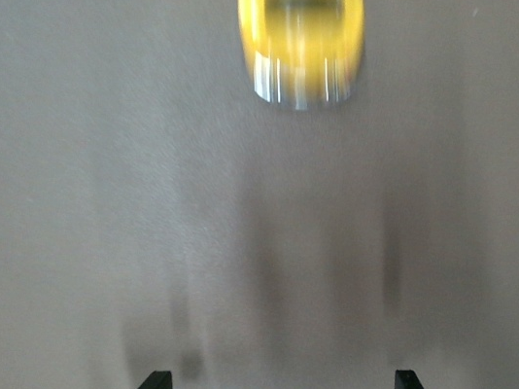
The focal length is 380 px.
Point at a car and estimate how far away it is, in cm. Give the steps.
Pixel: (299, 51)
Edge pixels: (243, 54), (363, 54)
Span in the image = 363 - 243 = 120 px
Real span ~ 4.8 cm
Depth = focal length * real span / span in the image = 380 * 4.8 / 120 = 15.2 cm
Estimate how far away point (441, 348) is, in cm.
17.0
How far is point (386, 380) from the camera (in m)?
0.169
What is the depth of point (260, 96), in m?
0.150
